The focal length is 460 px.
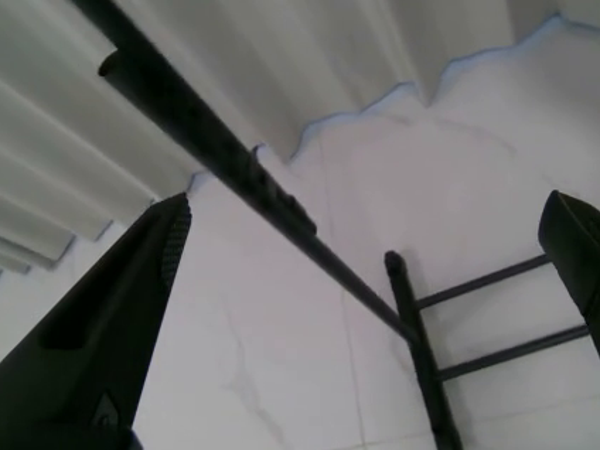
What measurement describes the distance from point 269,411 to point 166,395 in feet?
0.935

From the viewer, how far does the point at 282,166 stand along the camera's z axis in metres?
1.272

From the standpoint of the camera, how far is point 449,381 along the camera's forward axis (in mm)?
800

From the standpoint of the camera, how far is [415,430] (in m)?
0.789

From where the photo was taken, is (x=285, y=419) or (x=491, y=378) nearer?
(x=491, y=378)

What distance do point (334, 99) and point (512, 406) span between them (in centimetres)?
82.9

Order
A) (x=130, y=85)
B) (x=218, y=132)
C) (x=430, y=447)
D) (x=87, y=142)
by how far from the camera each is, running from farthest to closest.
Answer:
(x=87, y=142)
(x=430, y=447)
(x=218, y=132)
(x=130, y=85)

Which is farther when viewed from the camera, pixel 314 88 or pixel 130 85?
pixel 314 88

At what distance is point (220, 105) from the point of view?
1.128 m

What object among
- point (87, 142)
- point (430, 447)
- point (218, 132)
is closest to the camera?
point (218, 132)

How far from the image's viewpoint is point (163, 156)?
1327mm

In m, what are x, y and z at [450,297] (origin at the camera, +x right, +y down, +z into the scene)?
(0.288, 0.139, 0.863)

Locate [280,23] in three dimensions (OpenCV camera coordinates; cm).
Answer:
(-4.2, -45.3, 102.6)

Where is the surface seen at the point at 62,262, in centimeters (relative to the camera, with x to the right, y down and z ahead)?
(-77.0, 12.2, 153.8)

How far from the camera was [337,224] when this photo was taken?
1.088m

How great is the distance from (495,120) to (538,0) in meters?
0.294

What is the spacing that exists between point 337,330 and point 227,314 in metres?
0.298

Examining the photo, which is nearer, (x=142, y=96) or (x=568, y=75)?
(x=142, y=96)

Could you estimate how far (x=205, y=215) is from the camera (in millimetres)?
1327

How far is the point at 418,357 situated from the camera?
812 millimetres

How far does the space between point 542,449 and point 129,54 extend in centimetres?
77.2

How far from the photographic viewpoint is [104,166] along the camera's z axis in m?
1.277

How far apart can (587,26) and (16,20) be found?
1248mm
